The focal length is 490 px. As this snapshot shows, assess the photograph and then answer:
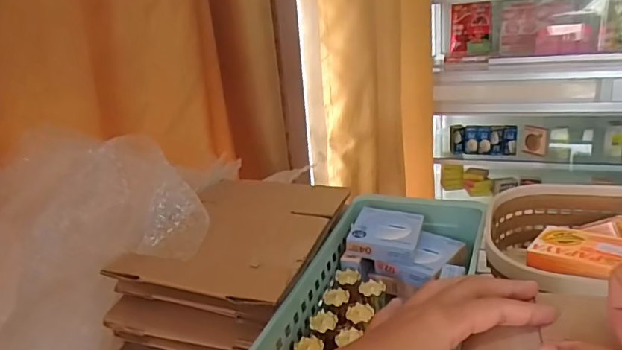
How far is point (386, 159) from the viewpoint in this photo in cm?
115.1

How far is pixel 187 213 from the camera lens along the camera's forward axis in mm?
449

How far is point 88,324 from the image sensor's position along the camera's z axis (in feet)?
1.365

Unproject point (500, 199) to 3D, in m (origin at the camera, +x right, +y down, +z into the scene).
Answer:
(0.176, 0.023, 0.452)

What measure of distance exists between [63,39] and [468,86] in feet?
5.056

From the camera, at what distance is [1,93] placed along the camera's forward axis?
525mm

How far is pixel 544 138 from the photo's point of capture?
5.485 feet

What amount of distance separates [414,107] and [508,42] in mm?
706

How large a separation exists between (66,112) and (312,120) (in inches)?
22.27

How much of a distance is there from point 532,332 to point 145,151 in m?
0.371

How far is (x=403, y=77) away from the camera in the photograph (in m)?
1.347

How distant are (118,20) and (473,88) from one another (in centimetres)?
149.9

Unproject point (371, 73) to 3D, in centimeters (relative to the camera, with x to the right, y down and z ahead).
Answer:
(13.1, -22.0, 105.3)

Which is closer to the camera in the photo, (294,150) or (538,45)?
(294,150)

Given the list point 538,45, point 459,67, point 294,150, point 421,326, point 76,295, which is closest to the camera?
point 421,326

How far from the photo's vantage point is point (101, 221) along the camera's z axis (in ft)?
1.590

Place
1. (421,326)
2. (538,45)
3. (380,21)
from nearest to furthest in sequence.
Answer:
(421,326) < (380,21) < (538,45)

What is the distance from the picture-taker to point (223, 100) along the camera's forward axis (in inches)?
29.12

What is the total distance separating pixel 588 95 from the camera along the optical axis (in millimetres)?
1609

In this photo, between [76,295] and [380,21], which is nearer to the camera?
[76,295]

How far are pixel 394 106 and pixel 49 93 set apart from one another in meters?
0.809

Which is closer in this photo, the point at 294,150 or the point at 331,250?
the point at 331,250

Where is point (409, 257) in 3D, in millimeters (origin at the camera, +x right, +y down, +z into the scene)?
(88, 74, 438)
